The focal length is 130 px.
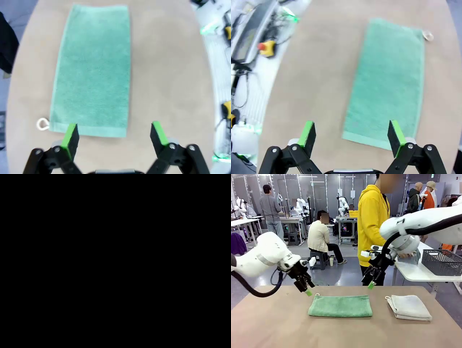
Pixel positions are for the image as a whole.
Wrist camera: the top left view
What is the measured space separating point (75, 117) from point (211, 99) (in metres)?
0.385

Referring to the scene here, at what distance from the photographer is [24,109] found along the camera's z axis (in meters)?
0.258

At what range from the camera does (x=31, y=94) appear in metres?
0.268

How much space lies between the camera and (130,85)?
0.302m

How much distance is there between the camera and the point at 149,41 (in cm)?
33.2

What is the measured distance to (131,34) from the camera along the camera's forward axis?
33.1 centimetres

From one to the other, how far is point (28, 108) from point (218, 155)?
746 millimetres

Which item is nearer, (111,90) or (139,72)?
(111,90)

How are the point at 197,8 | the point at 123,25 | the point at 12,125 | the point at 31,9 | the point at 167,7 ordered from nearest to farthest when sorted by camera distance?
1. the point at 12,125
2. the point at 123,25
3. the point at 167,7
4. the point at 197,8
5. the point at 31,9

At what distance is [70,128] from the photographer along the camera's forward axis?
123 millimetres

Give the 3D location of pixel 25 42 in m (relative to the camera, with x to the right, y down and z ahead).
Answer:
(-0.251, -0.131, 0.293)

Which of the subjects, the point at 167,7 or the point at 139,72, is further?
the point at 167,7

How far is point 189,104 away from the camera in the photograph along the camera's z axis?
310 mm

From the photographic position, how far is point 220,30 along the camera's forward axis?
54.9 cm

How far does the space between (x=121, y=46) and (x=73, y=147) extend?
10.34 inches

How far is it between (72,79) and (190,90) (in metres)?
0.308

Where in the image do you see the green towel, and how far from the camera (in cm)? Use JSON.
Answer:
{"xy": [93, 69], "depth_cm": 29.6}

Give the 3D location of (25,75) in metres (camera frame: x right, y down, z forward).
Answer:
(-0.223, -0.035, 0.275)
